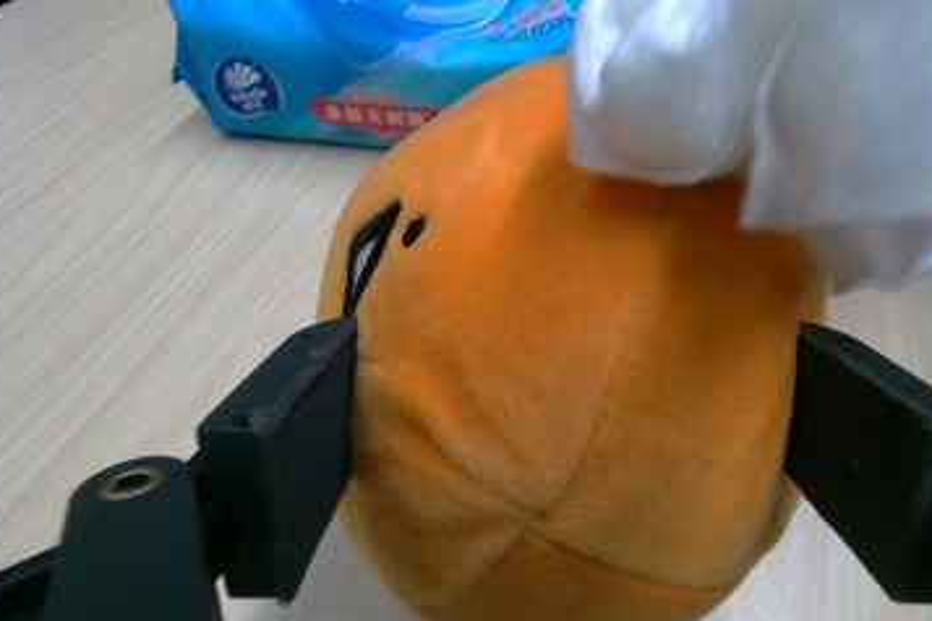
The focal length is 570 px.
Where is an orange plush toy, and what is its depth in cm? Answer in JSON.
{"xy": [573, 497], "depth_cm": 7.1}
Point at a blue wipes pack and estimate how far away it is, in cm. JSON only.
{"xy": [311, 71], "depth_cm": 24.6}
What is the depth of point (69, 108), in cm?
31.3
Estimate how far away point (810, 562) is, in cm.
15.6
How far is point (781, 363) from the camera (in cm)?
8.1
